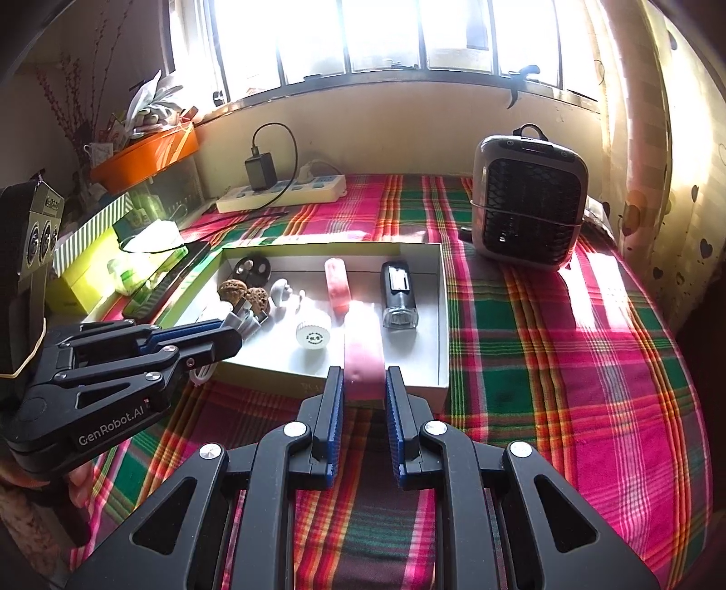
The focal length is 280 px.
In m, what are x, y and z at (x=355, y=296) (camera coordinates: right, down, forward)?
(-0.005, -0.007, 0.256)

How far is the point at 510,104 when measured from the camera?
0.358 meters

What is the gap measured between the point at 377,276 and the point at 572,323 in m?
0.196

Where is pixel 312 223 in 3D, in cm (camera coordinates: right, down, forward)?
(-6.8, -11.5, 37.8)

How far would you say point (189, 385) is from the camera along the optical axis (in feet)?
0.657

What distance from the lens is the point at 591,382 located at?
0.514 ft

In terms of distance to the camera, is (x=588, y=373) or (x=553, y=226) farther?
(x=553, y=226)

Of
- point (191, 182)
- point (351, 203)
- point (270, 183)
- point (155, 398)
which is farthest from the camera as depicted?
point (191, 182)

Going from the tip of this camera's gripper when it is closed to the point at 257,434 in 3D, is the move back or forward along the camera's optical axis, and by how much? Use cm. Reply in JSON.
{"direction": "forward", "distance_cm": 3.9}

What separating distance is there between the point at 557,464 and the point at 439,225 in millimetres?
305

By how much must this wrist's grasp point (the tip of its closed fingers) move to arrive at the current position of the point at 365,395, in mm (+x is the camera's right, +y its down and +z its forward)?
(1, 1, -17)

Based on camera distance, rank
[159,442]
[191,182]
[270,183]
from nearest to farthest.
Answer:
[159,442] → [270,183] → [191,182]

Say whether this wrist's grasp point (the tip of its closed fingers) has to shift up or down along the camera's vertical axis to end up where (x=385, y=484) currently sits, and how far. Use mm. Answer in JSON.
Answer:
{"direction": "down", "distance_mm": 68}

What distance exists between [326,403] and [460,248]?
258mm

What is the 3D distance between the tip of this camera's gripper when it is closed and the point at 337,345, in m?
0.091

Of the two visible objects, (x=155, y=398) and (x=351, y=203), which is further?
(x=351, y=203)

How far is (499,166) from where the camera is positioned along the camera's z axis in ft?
0.676

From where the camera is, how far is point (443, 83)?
0.370m

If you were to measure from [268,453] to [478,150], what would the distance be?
28.1 centimetres

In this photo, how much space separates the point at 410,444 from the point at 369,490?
0.093 metres

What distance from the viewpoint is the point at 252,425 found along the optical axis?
0.173 metres

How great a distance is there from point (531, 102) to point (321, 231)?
1.521 feet

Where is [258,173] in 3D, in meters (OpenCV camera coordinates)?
(-0.187, -0.239, 0.445)

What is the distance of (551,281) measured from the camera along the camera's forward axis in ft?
0.802

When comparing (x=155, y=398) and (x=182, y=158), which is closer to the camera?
(x=155, y=398)

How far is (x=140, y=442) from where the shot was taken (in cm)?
15.8

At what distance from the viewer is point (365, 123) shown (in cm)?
45.5
